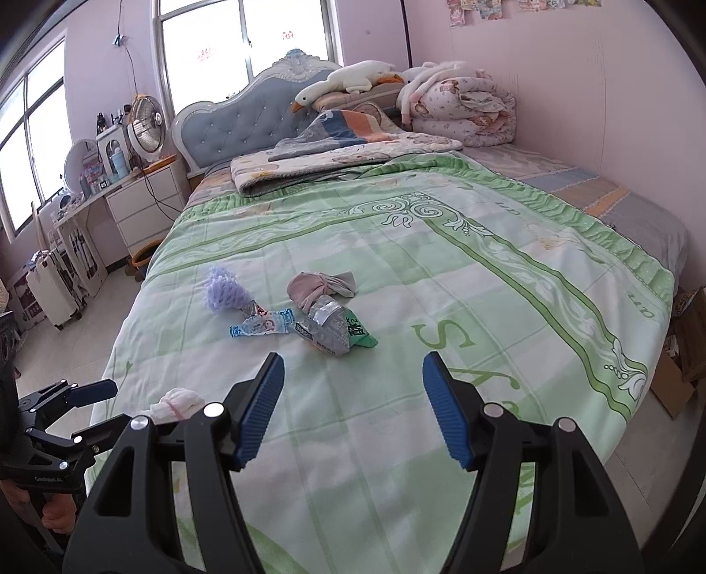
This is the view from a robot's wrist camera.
the surface at column 211, row 438 depth	6.0 cm
the surface at column 354, row 306 depth	32.1 cm
the surface at column 531, row 312 depth	27.5 cm
the surface at column 395, row 370 depth	24.4 cm
the surface at column 518, row 258 depth	36.8 cm
the surface at column 474, row 162 depth	82.8 cm
sensor-to-surface at column 339, row 392 distance	23.0 cm
